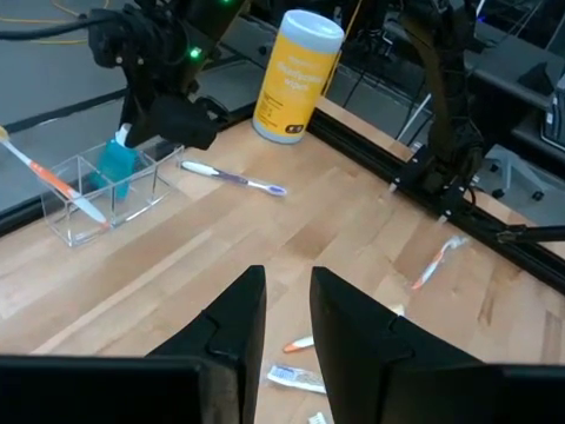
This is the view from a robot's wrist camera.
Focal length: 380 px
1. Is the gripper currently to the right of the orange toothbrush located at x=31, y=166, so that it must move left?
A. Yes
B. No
A
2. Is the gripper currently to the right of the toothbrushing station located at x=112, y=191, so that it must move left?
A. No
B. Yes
B
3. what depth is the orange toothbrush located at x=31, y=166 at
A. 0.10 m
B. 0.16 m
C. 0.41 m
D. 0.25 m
C
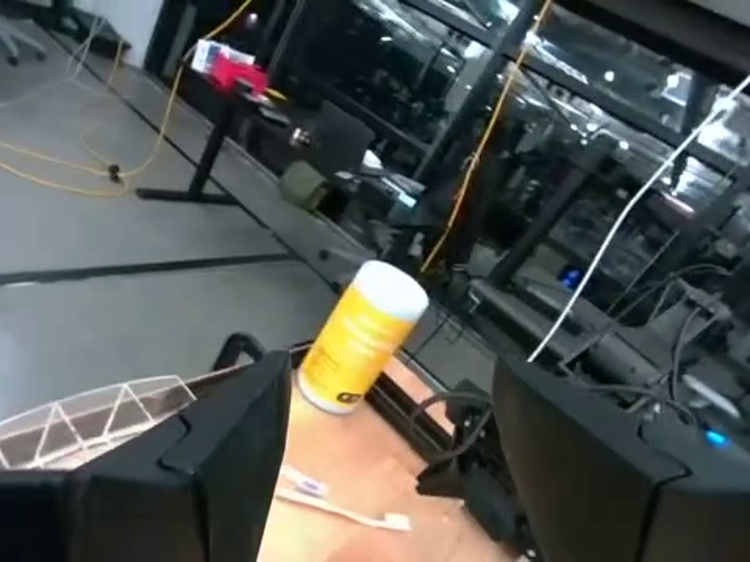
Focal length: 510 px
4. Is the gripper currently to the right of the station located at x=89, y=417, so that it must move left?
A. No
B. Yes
B
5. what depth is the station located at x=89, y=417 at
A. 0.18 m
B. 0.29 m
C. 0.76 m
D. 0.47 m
D
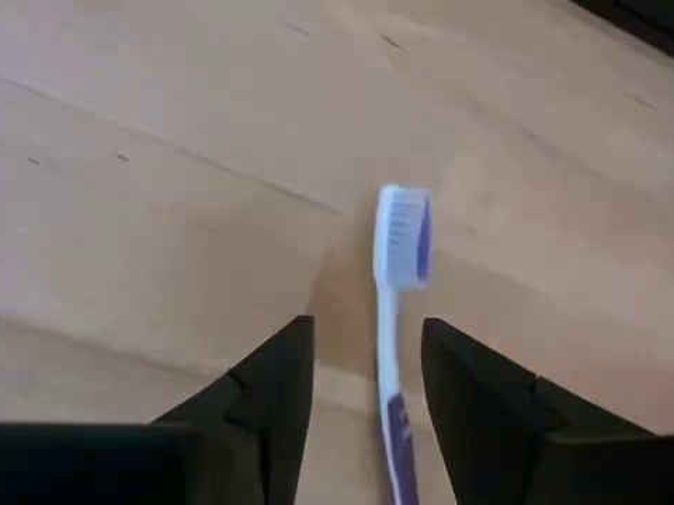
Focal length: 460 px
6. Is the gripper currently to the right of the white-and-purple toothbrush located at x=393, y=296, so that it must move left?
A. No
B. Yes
A
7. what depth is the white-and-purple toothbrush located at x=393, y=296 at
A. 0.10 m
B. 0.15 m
B
